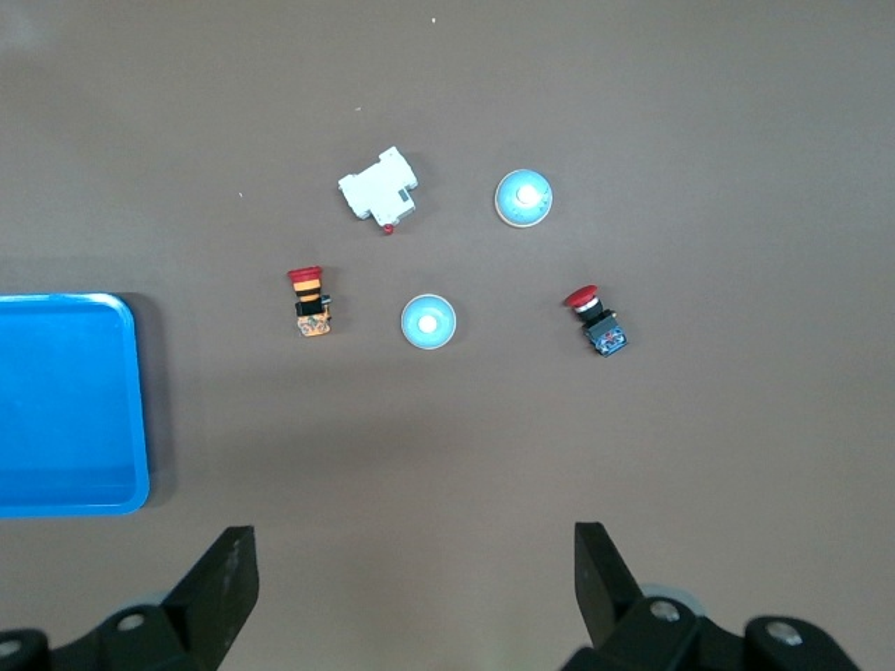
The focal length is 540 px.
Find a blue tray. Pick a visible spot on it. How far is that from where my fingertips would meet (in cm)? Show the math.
Where the fingertips would meet: pixel (414, 534), depth ~ 16.4 cm
Blue tray: pixel (73, 441), depth ~ 65.6 cm
Ahead = object depth - fingertip depth = 65.6 - 16.4 = 49.2 cm
Right of the fingertips ~ -45.0 cm
Down from the fingertips ~ 6.7 cm
Straight-line distance = sqrt(ahead**2 + right**2 + down**2) = sqrt(49.2**2 + (-45.0)**2 + 6.7**2) = 67.0 cm
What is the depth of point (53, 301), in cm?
60.7
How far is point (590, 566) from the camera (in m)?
0.131
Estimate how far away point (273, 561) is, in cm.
67.5
